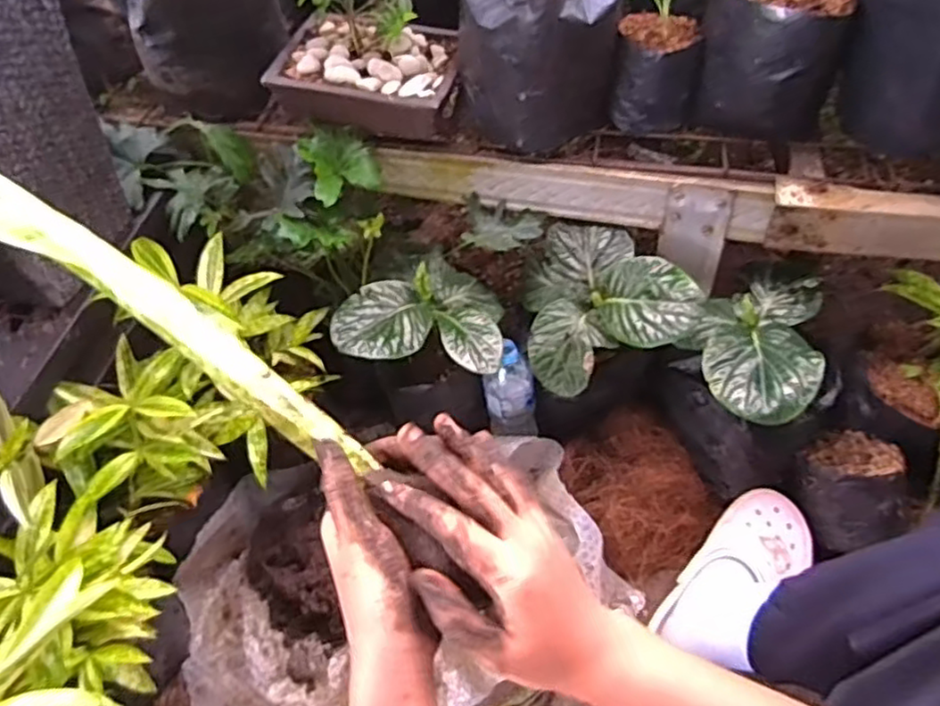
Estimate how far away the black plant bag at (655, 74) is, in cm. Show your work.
Edges: (654, 13), (654, 136)
True size: about 15.1 cm
Apparent size = 136 - 13 = 123 px
Focal length: about 670 px
Distance = focal length * true size / apparent size = 670 * 15.1 / 123 = 82.3 cm
